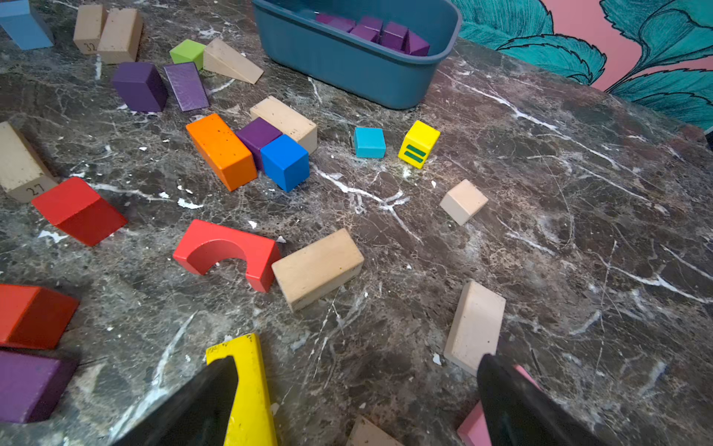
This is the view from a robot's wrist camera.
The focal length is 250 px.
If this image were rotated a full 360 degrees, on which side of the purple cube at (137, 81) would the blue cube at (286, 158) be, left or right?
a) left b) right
b

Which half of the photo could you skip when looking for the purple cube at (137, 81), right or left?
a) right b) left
a

